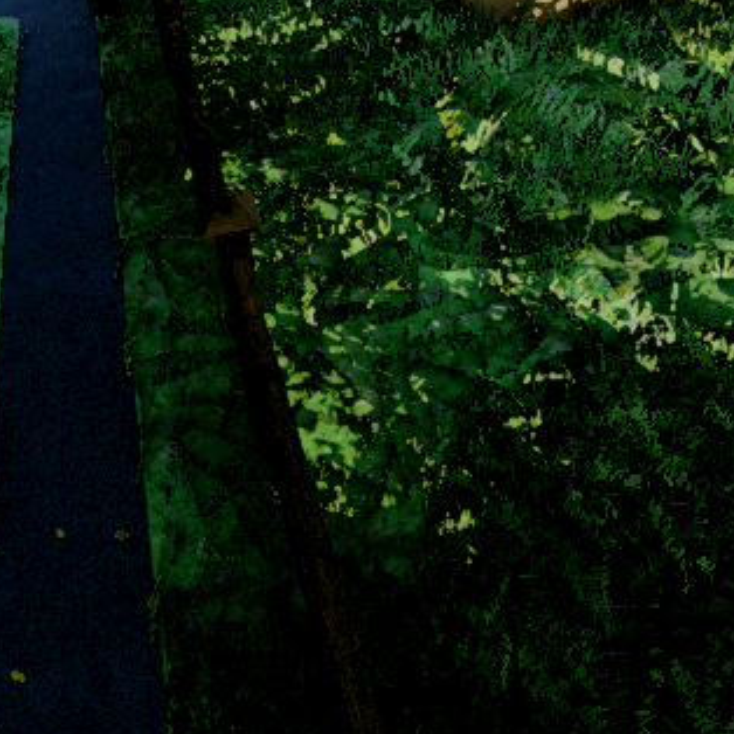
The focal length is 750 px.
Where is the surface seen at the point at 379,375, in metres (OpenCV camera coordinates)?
(0.07, 0.02, 6.55)

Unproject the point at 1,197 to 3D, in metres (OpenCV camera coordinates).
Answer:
(-4.33, -1.97, 8.11)

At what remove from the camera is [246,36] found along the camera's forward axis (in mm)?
10091

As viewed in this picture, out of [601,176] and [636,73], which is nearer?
[601,176]

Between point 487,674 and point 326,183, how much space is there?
16.2 feet

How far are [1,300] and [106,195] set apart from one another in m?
1.78

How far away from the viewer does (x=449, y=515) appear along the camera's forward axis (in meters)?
5.84

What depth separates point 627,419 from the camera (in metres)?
6.21

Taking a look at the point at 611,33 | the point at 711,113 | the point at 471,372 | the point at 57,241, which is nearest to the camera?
the point at 471,372

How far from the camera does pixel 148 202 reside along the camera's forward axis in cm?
802

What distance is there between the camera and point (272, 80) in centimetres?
918

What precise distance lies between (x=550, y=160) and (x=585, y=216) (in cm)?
76

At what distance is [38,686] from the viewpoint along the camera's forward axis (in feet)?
16.9

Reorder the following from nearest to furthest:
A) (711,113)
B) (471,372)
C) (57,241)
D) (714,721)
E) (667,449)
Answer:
(714,721)
(667,449)
(471,372)
(57,241)
(711,113)

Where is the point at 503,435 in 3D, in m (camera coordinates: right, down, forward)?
(0.98, 0.45, 6.07)

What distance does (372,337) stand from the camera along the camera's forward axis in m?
6.79

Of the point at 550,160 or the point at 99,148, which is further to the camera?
the point at 99,148

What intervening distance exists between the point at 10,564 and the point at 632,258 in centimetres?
594

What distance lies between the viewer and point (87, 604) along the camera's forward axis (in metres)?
5.46

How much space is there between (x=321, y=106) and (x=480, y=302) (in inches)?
142

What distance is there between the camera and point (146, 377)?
21.7ft

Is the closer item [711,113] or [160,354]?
[160,354]

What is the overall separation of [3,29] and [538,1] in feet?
27.1
